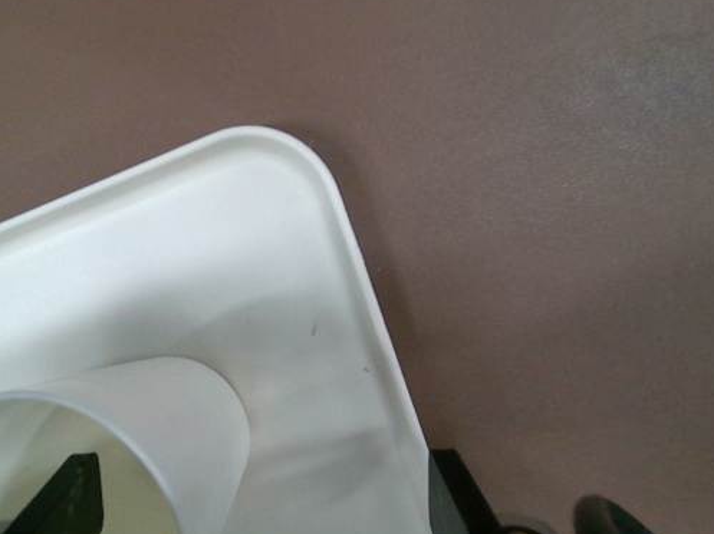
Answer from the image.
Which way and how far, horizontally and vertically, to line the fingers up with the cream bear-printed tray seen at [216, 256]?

1.9 cm left and 5.5 cm up

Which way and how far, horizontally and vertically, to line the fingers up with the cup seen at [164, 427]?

2.5 cm left and 1.7 cm up

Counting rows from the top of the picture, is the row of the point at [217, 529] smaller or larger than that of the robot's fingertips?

larger

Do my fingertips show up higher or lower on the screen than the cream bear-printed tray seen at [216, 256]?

lower

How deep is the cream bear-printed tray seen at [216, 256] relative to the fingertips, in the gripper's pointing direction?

about 4.5 cm

